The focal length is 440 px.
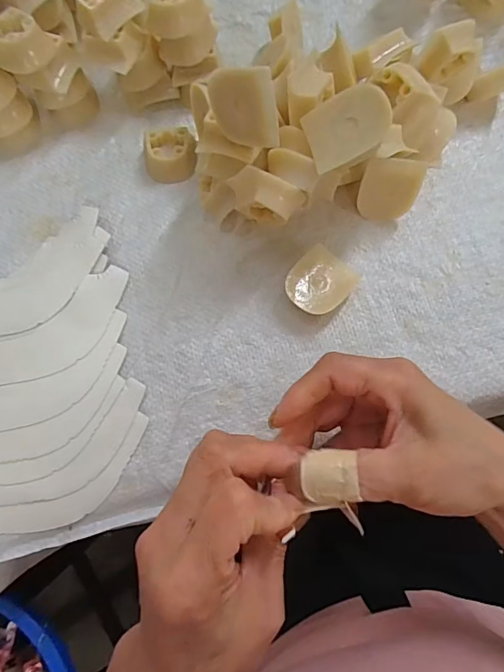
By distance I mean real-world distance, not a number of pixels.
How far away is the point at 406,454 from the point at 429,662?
0.451 ft

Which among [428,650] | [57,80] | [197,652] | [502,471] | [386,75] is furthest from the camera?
[57,80]

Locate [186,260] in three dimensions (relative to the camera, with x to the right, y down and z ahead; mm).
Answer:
(-46, -54, 315)

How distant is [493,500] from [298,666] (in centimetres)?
16.1

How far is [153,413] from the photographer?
28.9cm

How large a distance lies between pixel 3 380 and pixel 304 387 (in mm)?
205

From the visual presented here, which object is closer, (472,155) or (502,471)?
(502,471)

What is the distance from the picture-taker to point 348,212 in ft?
1.054

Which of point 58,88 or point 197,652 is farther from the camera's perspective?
point 58,88

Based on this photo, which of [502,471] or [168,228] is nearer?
[502,471]

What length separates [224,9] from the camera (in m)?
0.369

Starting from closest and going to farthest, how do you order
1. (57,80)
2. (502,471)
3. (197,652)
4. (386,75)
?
(197,652), (502,471), (386,75), (57,80)

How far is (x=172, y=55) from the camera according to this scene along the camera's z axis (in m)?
0.319

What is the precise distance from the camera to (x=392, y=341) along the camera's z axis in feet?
0.988

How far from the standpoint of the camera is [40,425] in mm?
283

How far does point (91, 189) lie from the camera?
0.332 metres

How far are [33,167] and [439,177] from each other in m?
0.304

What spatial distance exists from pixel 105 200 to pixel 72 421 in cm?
16.2

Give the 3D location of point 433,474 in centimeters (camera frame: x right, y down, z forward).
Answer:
(7.8, 6.0, 19.1)

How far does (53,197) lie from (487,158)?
0.325 meters

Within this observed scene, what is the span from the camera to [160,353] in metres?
0.300

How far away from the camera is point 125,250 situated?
0.319 metres

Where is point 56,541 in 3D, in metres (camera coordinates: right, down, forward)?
(-0.121, 0.127, 0.275)
